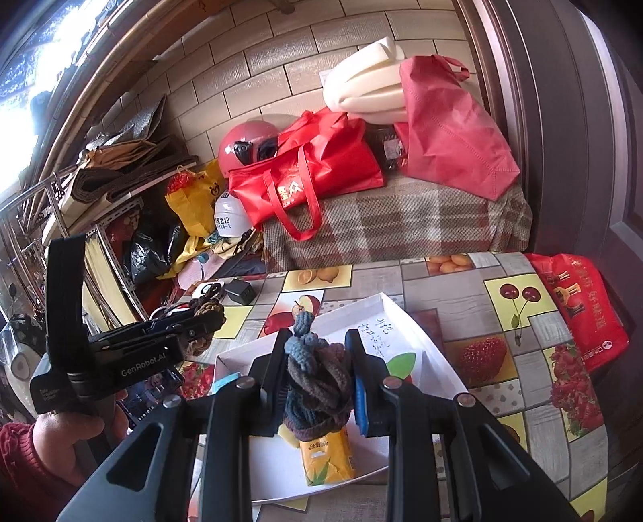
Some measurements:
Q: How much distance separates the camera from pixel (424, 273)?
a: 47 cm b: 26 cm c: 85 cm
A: a
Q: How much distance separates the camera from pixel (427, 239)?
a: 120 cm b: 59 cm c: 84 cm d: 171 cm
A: b
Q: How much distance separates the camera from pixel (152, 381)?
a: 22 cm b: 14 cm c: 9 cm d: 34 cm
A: d
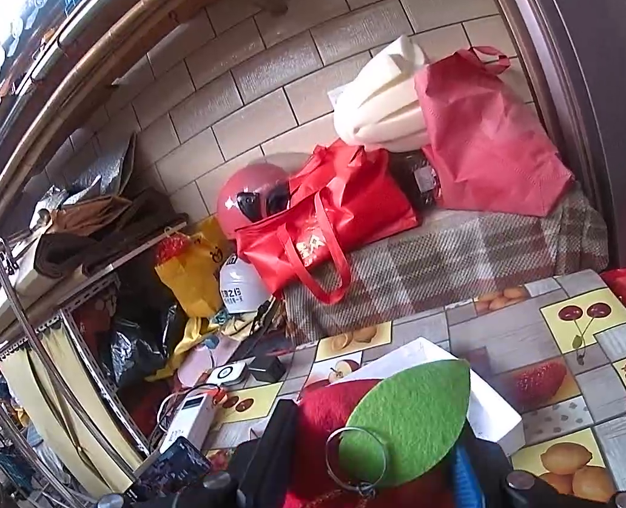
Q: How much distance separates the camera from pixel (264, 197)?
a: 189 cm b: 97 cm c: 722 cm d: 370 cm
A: b
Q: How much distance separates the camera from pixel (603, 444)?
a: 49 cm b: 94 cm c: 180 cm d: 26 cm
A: d
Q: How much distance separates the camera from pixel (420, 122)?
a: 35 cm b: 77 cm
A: b
